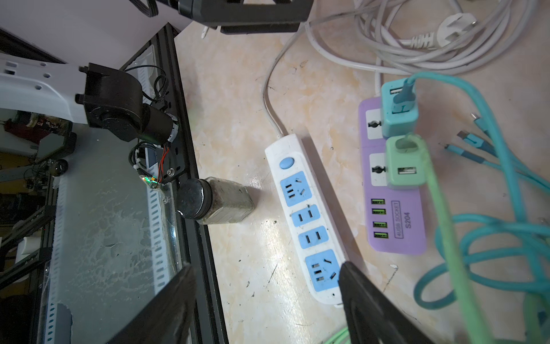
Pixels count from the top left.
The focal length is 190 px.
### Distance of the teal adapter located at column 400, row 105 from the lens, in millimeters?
167

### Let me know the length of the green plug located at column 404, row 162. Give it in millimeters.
42

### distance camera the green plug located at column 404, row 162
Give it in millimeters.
160

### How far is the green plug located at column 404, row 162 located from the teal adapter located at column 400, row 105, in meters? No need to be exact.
0.05

